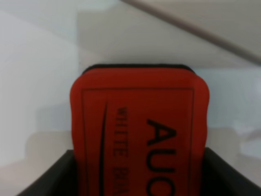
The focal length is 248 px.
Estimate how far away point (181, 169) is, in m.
0.111
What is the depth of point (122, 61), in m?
0.113
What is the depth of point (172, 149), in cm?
10.8
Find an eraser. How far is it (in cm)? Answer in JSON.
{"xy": [138, 130], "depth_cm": 10.7}
